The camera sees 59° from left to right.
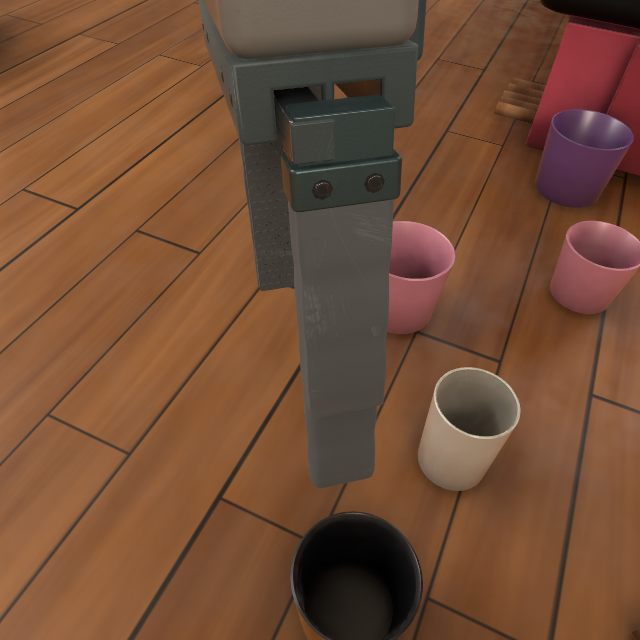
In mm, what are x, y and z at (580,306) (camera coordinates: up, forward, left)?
(10, 415, -190)

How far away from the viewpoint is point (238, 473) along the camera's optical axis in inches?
12.71

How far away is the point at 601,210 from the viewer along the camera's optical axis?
51.2cm

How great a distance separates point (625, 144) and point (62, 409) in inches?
19.20

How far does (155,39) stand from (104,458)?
1.929ft

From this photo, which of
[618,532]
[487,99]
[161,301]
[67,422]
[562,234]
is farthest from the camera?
[487,99]

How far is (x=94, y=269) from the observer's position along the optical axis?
43.0cm

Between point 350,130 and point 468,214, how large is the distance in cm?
39.0

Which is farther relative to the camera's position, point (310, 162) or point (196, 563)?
point (196, 563)

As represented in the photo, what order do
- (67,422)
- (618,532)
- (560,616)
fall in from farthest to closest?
1. (67,422)
2. (618,532)
3. (560,616)

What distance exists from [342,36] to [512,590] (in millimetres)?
271

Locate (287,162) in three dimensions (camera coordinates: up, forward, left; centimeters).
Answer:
(3.8, 13.6, 0.8)

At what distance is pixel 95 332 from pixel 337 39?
30.8 cm

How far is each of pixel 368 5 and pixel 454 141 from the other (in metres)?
0.48

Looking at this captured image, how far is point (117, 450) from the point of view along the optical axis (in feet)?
1.08

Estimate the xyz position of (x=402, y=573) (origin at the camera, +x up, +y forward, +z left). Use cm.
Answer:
(-11.5, 25.9, -3.8)

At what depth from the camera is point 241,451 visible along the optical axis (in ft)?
1.09

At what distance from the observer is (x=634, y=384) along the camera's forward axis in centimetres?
38.0

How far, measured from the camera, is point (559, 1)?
483mm

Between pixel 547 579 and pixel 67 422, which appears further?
pixel 67 422

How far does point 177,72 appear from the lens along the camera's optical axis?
0.66 metres

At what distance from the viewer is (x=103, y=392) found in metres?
0.36

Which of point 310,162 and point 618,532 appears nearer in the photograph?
point 310,162
